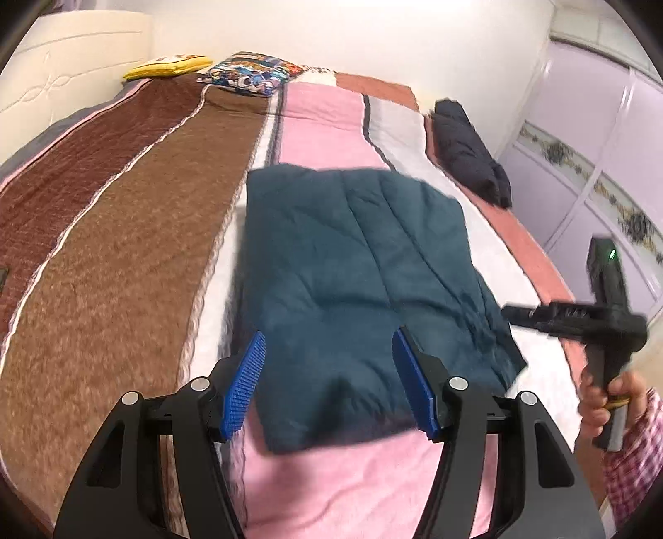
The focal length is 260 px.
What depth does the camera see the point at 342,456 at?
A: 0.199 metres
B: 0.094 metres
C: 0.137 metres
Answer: A: 0.199 metres
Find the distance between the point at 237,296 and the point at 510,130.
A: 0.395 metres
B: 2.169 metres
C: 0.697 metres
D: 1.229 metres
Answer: B: 2.169 metres
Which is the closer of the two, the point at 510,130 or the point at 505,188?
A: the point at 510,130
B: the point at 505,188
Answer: B: the point at 505,188
